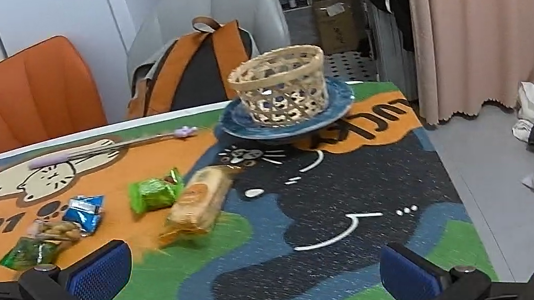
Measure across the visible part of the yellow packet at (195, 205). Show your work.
Real span: about 4.1 cm
Endpoints: (178, 197), (218, 215)
Span in the image = sqrt((218 - 178)^2 + (215 - 197)^2) = 44 px
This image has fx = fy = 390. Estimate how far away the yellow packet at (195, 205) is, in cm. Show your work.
Distance = focal length * real span / span in the image = 390 * 4.1 / 44 = 36.3 cm
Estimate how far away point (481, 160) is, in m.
1.406
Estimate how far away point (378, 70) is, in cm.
189.7
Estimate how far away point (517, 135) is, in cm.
144.3
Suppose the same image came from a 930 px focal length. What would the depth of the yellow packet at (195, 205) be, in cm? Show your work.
Distance = focal length * real span / span in the image = 930 * 4.1 / 44 = 86.7 cm
